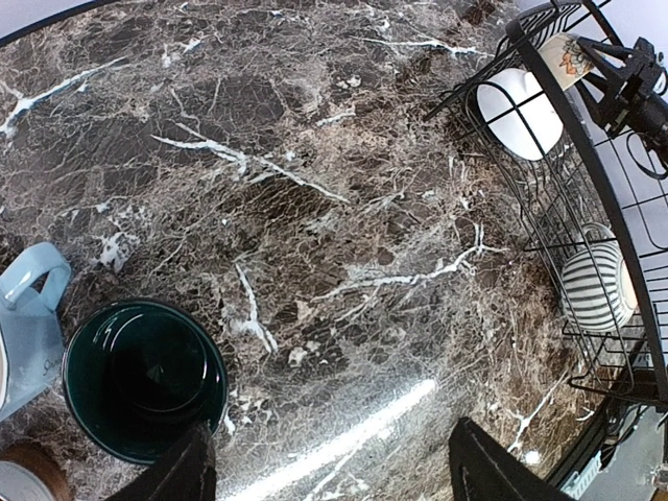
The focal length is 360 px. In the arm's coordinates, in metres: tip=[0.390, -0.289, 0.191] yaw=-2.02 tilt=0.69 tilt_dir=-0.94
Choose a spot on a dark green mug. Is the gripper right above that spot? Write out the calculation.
Dark green mug: at (144, 376)
Spot straight below the gripper: (245, 365)
Gap right in the image ≈ -0.075 m
Gap up in the image ≈ -0.007 m
Image right, in the arm's axes = (cos(yaw), sin(yaw)) = (cos(-2.02), sin(-2.02)) = (-0.434, -0.901)
Image up, in the arm's axes = (-sin(yaw), cos(yaw)) = (0.901, -0.434)
Move = gap right × image right + gap up × image up = -0.075 × (-0.434, -0.901) + (-0.007) × (0.901, -0.434) = (0.026, 0.071) m
Goal = tip + move = (0.390, -0.289) + (0.026, 0.071) = (0.416, -0.218) m
Length of the move = √(0.026² + 0.071²) = 0.076 m
Lined up (within 0.02 m)? 0.076 ≥ 0.02, so no
